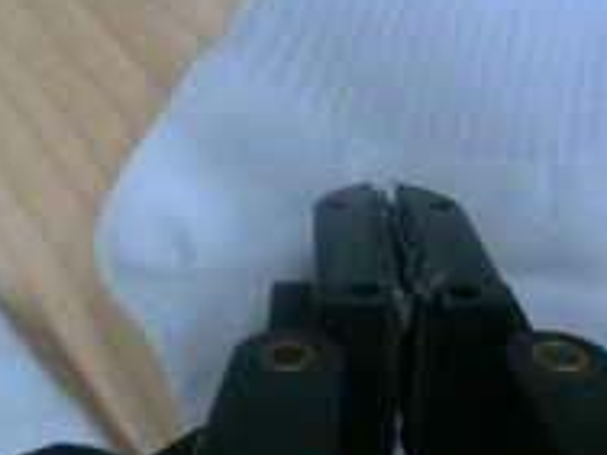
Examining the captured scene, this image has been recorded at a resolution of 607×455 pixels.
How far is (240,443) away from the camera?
6.0 centimetres

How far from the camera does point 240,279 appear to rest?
0.305ft

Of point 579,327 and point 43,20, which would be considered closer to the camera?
point 579,327

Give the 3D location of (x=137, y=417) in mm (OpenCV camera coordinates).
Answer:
(-25, 28, 105)

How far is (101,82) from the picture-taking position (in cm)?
11.7

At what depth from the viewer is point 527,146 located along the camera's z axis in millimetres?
121

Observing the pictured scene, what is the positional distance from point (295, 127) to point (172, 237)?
0.026 meters

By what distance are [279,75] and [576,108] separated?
55 millimetres

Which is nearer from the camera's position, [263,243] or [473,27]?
[263,243]

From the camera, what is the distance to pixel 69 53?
0.387ft

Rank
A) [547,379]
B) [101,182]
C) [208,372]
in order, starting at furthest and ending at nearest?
[101,182], [208,372], [547,379]

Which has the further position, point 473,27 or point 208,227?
point 473,27

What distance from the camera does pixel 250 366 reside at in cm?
7.0

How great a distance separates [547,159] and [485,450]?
0.202ft

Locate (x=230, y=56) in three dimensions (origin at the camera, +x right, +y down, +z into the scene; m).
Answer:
(-0.013, -0.030, 0.121)

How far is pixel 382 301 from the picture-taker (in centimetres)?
7.6

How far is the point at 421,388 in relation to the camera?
0.078 metres

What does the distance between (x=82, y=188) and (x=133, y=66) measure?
23 millimetres

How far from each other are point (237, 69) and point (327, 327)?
0.060m

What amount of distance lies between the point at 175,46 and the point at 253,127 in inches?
0.78

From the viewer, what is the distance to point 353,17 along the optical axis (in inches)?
4.96

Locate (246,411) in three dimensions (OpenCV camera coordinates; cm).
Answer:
(-0.5, 1.7, 6.4)

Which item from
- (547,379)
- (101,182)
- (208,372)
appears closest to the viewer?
(547,379)
